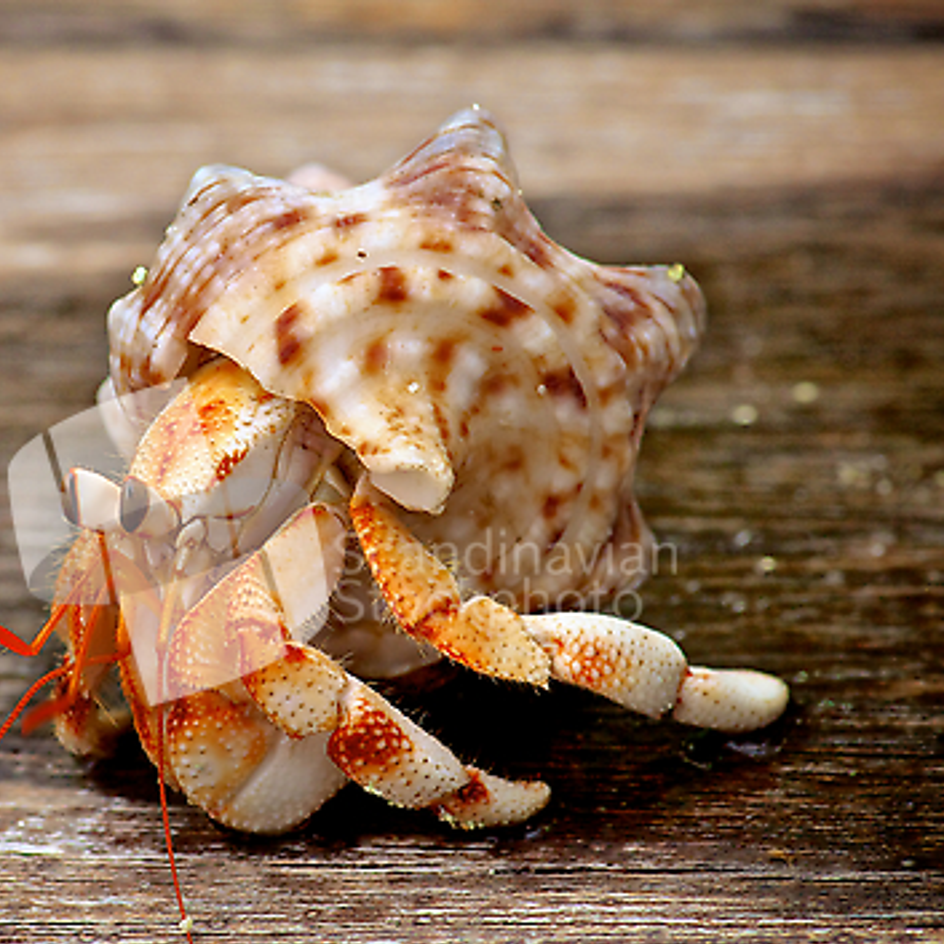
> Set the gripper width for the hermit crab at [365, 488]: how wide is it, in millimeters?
48
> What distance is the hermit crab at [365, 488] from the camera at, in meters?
0.127
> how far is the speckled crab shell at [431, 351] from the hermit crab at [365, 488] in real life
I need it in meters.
0.011
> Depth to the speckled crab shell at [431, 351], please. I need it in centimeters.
12.6
